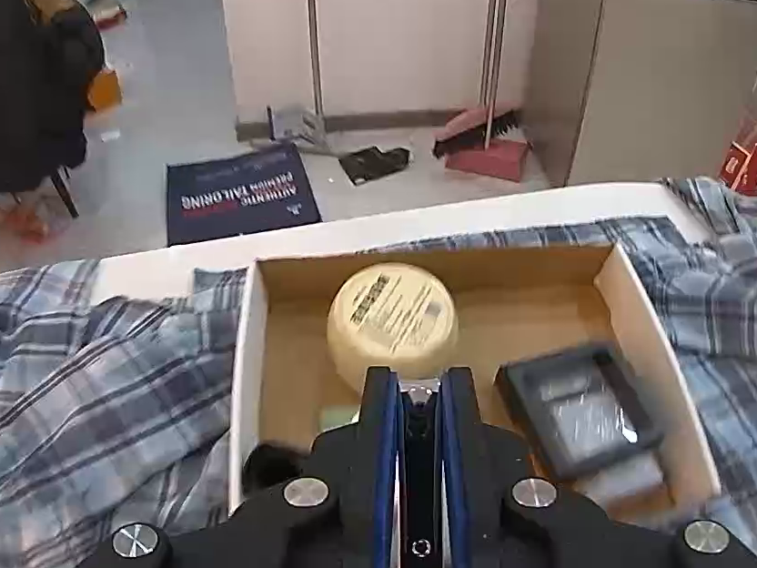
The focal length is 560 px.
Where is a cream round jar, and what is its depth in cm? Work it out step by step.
Position in the image: (393, 321)
Edge pixels: (325, 337), (455, 309)
Span in the image = √((455 - 325)² + (337 - 309)²) = 133 px
True span ≈ 7.1 cm
Distance from the camera = focal length · true span / span in the image = 560 · 7.1 / 133 = 29.9 cm
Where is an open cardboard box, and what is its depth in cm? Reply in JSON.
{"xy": [655, 335], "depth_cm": 30.8}
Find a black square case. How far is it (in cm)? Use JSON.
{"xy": [587, 417], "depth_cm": 27.8}
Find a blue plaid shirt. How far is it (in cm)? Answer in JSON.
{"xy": [73, 408], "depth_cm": 26.9}
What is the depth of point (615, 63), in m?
1.242
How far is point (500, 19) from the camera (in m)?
1.372
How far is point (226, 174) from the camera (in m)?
1.614
